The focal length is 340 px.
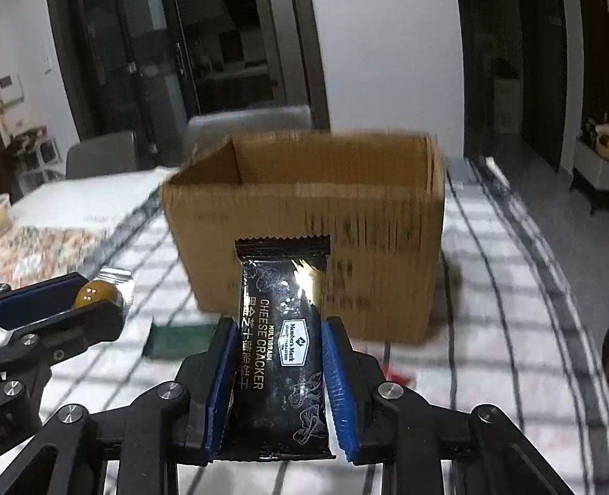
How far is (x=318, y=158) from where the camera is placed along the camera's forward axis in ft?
1.193

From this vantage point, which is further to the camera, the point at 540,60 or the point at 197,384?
the point at 540,60

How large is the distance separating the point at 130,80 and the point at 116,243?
61.70 inches

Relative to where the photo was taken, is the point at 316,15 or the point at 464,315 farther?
the point at 316,15

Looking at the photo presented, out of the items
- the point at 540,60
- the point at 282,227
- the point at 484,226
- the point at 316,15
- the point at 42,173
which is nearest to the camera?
the point at 282,227

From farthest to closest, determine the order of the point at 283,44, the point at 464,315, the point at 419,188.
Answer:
the point at 283,44 → the point at 419,188 → the point at 464,315

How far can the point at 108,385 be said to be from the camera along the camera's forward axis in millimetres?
279

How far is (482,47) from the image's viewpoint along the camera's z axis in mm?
2718

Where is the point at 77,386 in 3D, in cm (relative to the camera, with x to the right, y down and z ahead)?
(-23.4, 15.0, 27.7)

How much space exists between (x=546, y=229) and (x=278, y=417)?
6.675ft

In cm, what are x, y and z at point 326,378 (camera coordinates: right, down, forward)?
(0.8, 4.3, 10.5)

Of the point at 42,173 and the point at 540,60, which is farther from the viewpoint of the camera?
the point at 540,60

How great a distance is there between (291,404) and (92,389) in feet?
0.933

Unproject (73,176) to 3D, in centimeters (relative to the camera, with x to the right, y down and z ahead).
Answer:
(-78.8, -23.9, 95.0)

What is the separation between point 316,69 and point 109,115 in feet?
4.421

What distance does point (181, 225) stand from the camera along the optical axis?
284 mm

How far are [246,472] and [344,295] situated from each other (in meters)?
0.160

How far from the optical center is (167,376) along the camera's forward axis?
289 mm

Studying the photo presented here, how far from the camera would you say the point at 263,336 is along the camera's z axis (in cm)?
12.2

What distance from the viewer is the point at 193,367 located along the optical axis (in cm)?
9.2

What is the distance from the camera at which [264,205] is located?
0.243 meters

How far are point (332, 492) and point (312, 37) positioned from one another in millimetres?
1450

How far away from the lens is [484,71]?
279.0 cm
